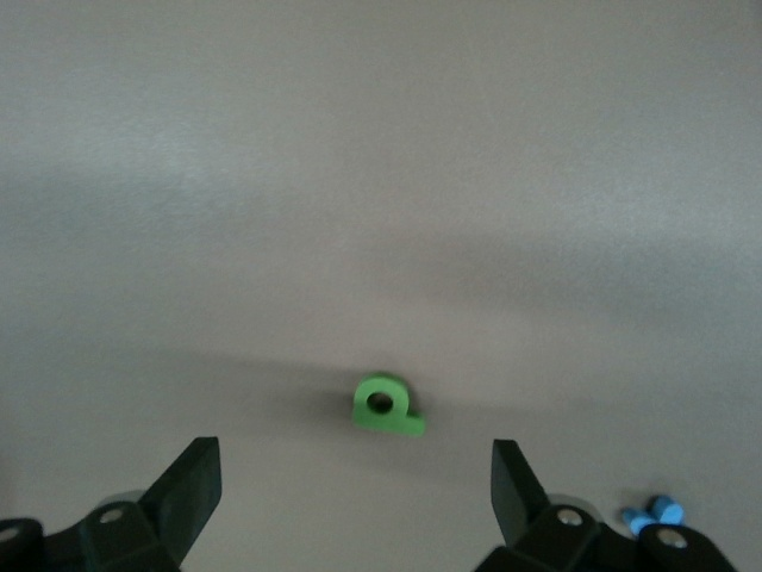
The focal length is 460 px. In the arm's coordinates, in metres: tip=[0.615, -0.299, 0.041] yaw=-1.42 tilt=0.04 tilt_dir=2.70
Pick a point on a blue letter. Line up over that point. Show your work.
Blue letter: at (654, 514)
Where the gripper would land: (363, 422)
Error right in the image ≈ 0.132 m
Error up in the image ≈ -0.046 m
Image right, in the arm's axes = (cos(yaw), sin(yaw)) = (cos(-1.42), sin(-1.42)) = (0.150, -0.989)
Image up, in the arm's axes = (-sin(yaw), cos(yaw)) = (0.989, 0.150)
Move = error right · image right + error up · image up = 0.132 · (0.150, -0.989) + (-0.046) · (0.989, 0.150) = (-0.026, -0.137) m
Goal = tip + move = (0.615, -0.299) + (-0.026, -0.137) = (0.589, -0.436) m
Distance to move = √((-0.026)² + (-0.137)²) = 0.139 m
Lined up before moving (within 0.02 m)? 0.139 ≥ 0.02, so no
